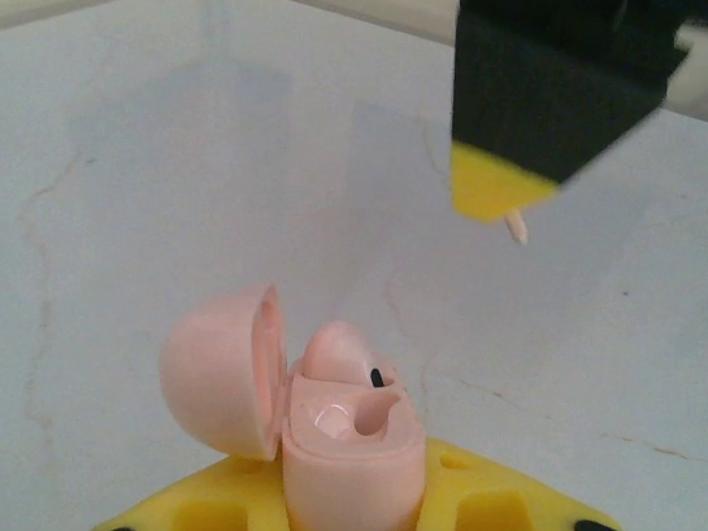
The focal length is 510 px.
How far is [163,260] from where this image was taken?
0.879 ft

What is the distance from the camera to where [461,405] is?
22.4cm

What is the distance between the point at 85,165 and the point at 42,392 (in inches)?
6.84

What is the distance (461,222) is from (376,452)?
0.916 ft

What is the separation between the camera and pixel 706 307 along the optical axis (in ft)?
0.980

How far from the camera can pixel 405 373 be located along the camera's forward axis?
9.19 inches

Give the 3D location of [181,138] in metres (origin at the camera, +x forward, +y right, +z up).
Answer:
(0.363, -0.123, 0.090)

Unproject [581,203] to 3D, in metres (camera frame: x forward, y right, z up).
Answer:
(0.368, 0.163, 0.044)

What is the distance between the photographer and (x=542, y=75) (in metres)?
0.136

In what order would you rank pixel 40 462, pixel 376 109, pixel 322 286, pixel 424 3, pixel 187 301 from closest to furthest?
1. pixel 40 462
2. pixel 187 301
3. pixel 322 286
4. pixel 376 109
5. pixel 424 3

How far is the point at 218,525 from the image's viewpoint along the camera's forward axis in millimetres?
68

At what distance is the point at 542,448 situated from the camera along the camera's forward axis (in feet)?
0.699

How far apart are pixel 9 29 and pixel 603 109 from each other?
533 millimetres

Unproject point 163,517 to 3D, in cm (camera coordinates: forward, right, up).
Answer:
(6.4, -2.4, -3.2)

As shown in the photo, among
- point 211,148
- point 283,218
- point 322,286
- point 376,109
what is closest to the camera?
point 322,286

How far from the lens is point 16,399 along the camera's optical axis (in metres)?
0.198

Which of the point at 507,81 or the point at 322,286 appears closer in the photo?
the point at 507,81

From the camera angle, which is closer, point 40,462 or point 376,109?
point 40,462

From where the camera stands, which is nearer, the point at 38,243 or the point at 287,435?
the point at 287,435

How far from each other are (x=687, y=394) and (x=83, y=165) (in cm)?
36.6

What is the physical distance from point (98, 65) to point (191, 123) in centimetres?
12.7

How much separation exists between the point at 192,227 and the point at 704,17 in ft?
0.808

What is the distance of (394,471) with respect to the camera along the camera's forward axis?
0.063 m
